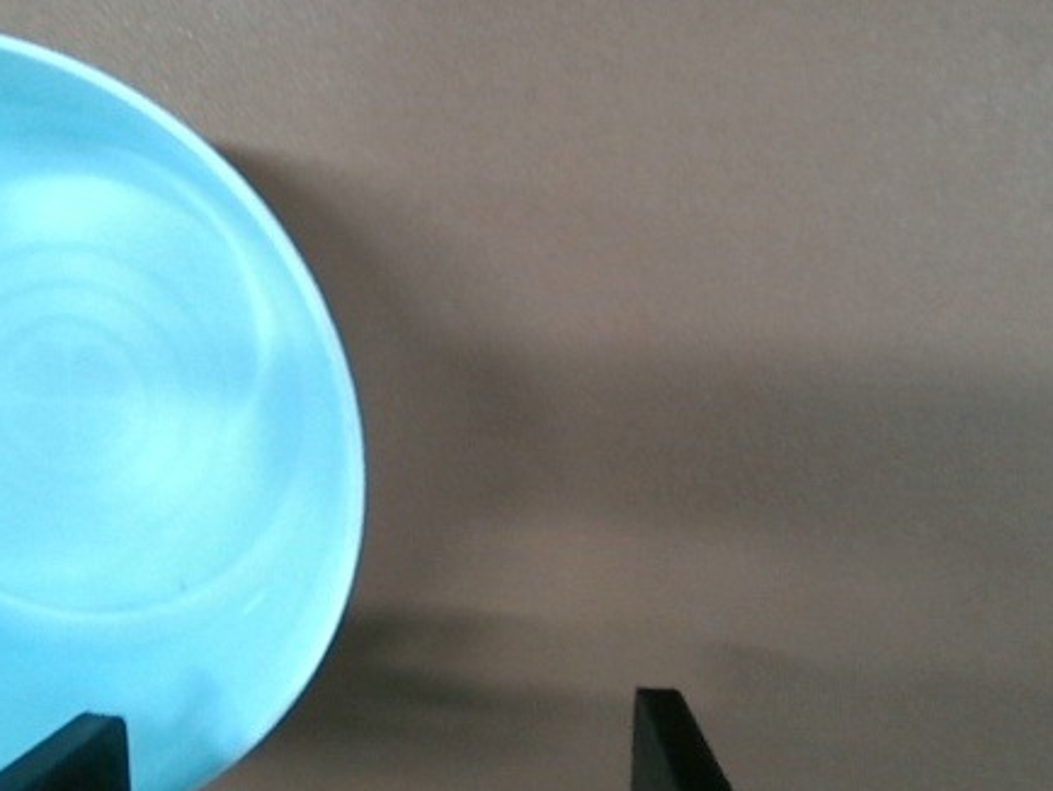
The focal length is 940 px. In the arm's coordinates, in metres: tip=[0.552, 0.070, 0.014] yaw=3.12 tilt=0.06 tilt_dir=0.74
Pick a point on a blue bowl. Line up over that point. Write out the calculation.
Blue bowl: pixel (13, 425)
Where the gripper would land: (395, 663)
Gap right in the image ≈ -0.070 m
Gap up in the image ≈ 0.049 m
Image right, in the arm's axes = (cos(yaw), sin(yaw)) = (cos(3.12), sin(3.12)) = (-1.000, 0.022)
Image up, in the arm's axes = (-sin(yaw), cos(yaw)) = (-0.022, -1.000)
Move = gap right * image right + gap up * image up = -0.070 * (-1.000, 0.022) + 0.049 * (-0.022, -1.000) = (0.069, -0.051) m
Goal = tip + move = (0.552, 0.070) + (0.069, -0.051) = (0.621, 0.019) m
Distance to move = sqrt(0.069^2 + (-0.051)^2) = 0.086 m
Lined up already (within 0.02 m)? 0.086 >= 0.02, so no
